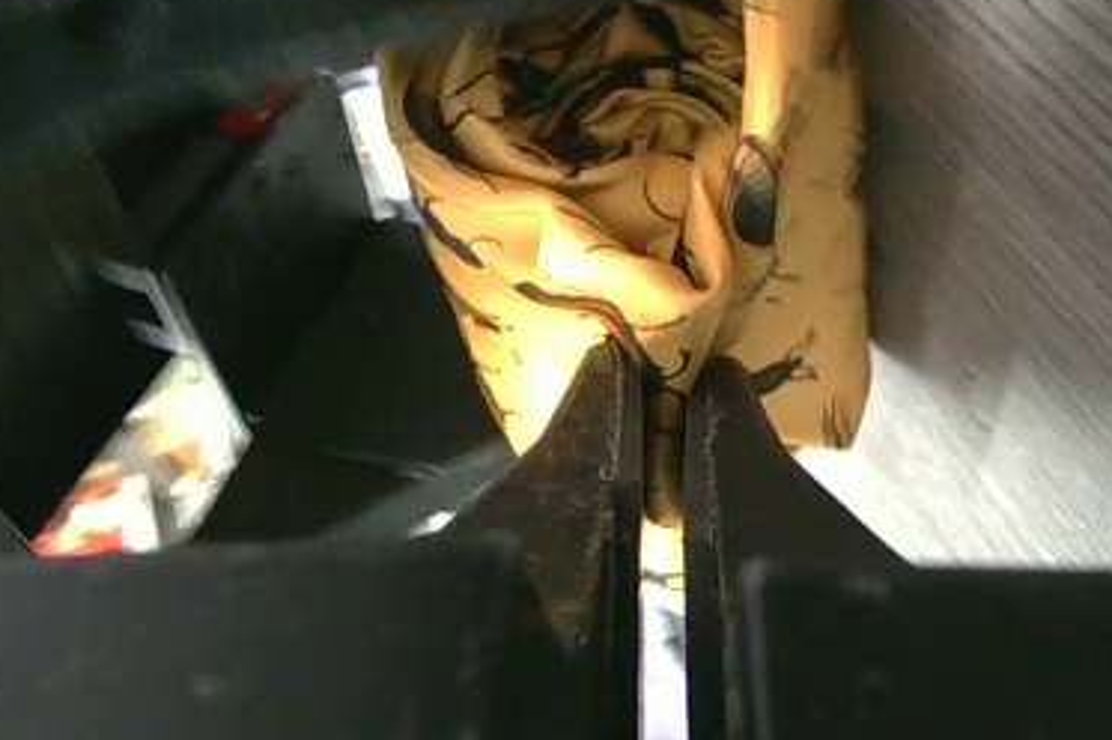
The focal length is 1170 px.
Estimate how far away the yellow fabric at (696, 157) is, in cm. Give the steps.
True size ≈ 5.5 cm
Endpoints: (414, 190), (861, 139)
Size in the image = √((861 - 414)² + (190 - 139)²) = 450 px
Distance = focal length · true size / size in the image = 1170 · 5.5 / 450 = 14.3 cm
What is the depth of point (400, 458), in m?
0.18
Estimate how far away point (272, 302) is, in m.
0.19
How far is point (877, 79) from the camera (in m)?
0.15
